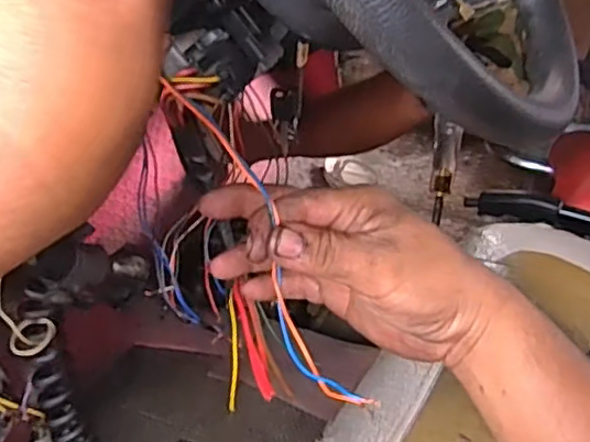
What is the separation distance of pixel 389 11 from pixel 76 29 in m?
0.106

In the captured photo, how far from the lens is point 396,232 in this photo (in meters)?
0.342

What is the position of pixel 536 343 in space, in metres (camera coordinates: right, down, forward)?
(0.128, 0.065, 0.334)

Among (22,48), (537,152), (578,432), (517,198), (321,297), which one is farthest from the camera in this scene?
(537,152)

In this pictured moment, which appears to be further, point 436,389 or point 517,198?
point 517,198

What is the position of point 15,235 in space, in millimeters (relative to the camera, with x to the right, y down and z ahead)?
(-73, 4, 175)

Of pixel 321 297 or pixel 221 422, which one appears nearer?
pixel 321 297

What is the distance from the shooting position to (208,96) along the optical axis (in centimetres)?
40.6

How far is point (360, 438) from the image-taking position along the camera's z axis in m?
0.441

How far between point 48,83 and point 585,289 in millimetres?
517

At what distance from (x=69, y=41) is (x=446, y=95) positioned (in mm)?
143

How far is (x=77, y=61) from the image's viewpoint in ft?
0.579

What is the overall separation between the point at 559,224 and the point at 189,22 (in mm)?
492

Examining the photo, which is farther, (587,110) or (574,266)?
(587,110)

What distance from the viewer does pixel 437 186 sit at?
0.893 meters

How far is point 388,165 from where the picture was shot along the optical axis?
148.9cm

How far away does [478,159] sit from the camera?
151.6 centimetres

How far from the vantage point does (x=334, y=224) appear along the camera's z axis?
0.359m

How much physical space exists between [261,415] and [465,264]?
1.853 feet

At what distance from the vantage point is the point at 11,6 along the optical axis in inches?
6.77

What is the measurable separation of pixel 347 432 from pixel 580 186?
0.459 m

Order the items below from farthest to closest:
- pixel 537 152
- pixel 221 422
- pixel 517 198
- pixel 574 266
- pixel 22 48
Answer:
pixel 537 152
pixel 221 422
pixel 517 198
pixel 574 266
pixel 22 48

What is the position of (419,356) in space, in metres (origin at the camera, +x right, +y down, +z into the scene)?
(0.072, 0.079, 0.370)
